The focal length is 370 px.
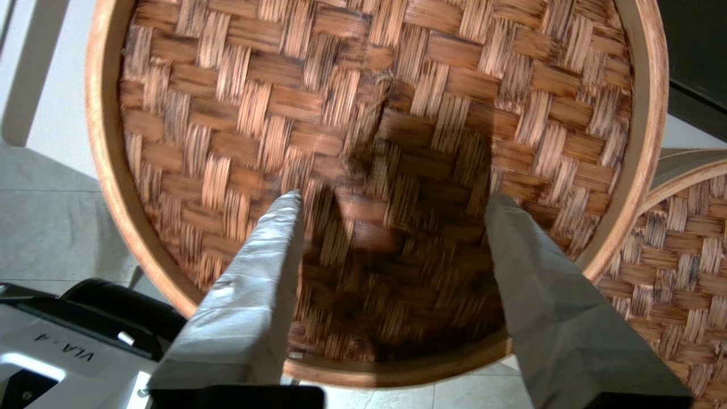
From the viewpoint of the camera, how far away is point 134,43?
174 mm

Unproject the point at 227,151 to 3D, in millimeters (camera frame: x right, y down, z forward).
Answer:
(-65, -27, 174)

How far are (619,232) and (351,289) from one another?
13.0 cm

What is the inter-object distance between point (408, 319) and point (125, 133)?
0.17 meters

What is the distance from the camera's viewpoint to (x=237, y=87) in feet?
0.55

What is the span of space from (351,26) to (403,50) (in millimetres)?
25

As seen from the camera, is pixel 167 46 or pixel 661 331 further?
pixel 661 331

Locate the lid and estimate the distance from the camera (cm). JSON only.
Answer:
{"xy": [363, 113], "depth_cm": 16.6}

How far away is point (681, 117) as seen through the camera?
281 mm

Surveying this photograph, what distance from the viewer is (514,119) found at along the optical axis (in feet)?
0.55

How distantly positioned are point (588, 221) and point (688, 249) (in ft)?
0.37

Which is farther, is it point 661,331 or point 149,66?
point 661,331

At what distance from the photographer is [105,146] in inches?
6.78

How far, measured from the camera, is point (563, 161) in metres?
0.17

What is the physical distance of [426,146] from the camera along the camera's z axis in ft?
0.55

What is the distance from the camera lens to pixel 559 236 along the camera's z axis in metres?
0.18

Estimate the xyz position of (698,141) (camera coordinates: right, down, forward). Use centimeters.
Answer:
(25.8, -5.2, 28.3)
